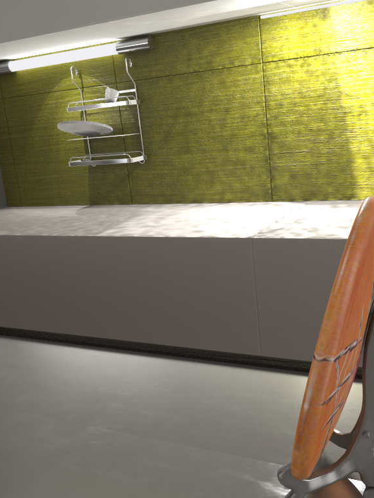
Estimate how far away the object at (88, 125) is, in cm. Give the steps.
Endpoints: (57, 127), (112, 127)
Actual span ≈ 18.2 cm
Span in pixels = 112 - 57 = 55 px
Focal length ≈ 580 px
Distance = focal length × actual span / span in pixels = 580 × 18.2 / 55 = 191.9 cm
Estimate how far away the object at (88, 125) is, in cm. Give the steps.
Endpoints: (57, 127), (112, 127)
Actual span ≈ 18.3 cm
Span in pixels = 112 - 57 = 55 px
Distance = focal length × actual span / span in pixels = 580 × 18.3 / 55 = 193.0 cm
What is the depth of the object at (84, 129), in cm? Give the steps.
Endpoints: (57, 124), (112, 131)
Actual span ≈ 18.5 cm
Span in pixels = √((112 - 57)² + (131 - 124)²) = 55 px
Distance = focal length × actual span / span in pixels = 580 × 18.5 / 55 = 195.1 cm
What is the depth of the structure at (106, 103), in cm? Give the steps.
Endpoints: (126, 58), (126, 164)
Actual span ≈ 35.4 cm
Span in pixels = 164 - 58 = 106 px
Distance = focal length × actual span / span in pixels = 580 × 35.4 / 106 = 193.7 cm
